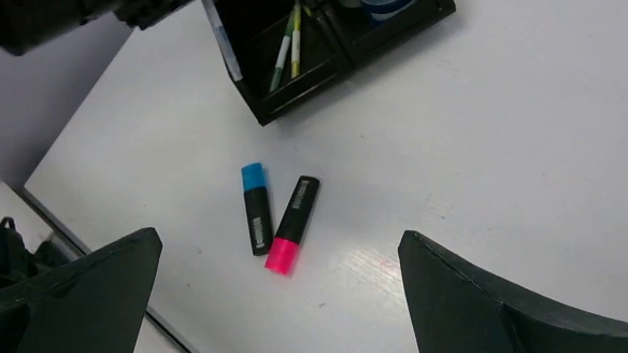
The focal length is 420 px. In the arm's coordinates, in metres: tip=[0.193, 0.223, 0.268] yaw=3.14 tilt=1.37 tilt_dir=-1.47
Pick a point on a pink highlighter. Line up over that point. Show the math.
Pink highlighter: at (280, 262)
Going straight down, the gripper lands at: (421, 334)
Error right in the image ≈ -0.125 m
Error up in the image ≈ 0.073 m
Image right, in the arm's axes = (cos(yaw), sin(yaw)) = (cos(3.14), sin(3.14)) = (-1.000, 0.002)
Image up, in the arm's axes = (-sin(yaw), cos(yaw)) = (-0.002, -1.000)
Move = error right * image right + error up * image up = -0.125 * (-1.000, 0.002) + 0.073 * (-0.002, -1.000) = (0.125, -0.073) m
Target = tip + move = (0.193, 0.223) + (0.125, -0.073) = (0.318, 0.150) m
Distance to move = sqrt(0.125^2 + (-0.073)^2) = 0.145 m
Lined up before moving (within 0.02 m)? 0.145 >= 0.02, so no
